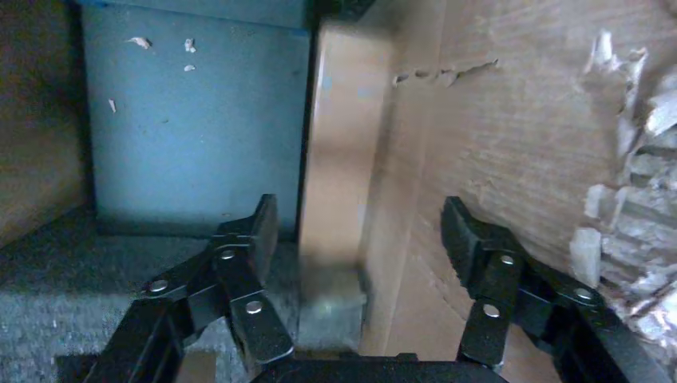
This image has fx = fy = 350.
<question>What's the depth of the spot at 49,322 in this frame (millimeters)? Roughly is fine.</question>
<answer>Looks like 218 mm.</answer>
<question>What's the camera depth reading for the spot at 160,210 (millimeters)? Roughly is fine.</question>
<answer>It's 311 mm away.</answer>
<question>what is distance between the spot at 300,36 and the spot at 29,227
Report lengths in millimeters. Roughly is fine.</question>
<answer>approx 273 mm</answer>
<question>So how far away from us is the spot at 300,36 in this picture (millimeters)? Roughly is fine.</question>
<answer>Depth: 287 mm.</answer>
<question>Based on this photo, what's the distance between the spot at 144,33 and the spot at 476,328 (millimeters)? Roughly is fine.</question>
<answer>It comes to 304 mm.</answer>
